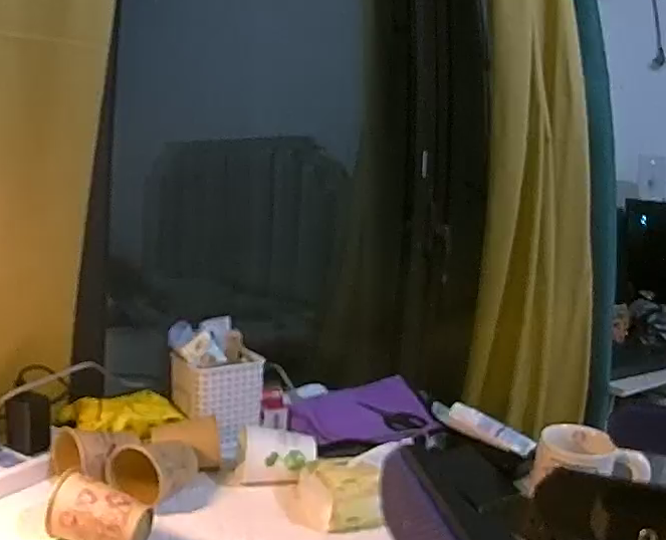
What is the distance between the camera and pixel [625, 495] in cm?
14.3
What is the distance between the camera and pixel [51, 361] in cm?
67.2
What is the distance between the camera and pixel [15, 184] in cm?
58.6
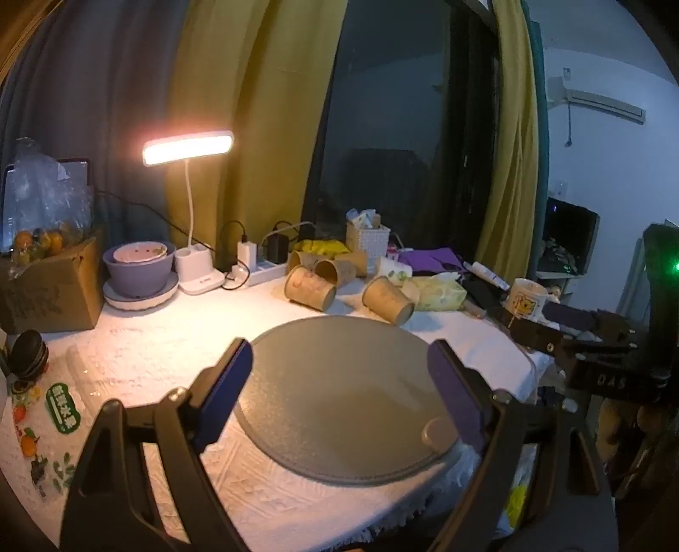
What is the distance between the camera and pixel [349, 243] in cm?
73.7
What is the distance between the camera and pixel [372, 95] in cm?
72.8
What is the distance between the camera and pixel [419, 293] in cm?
51.4
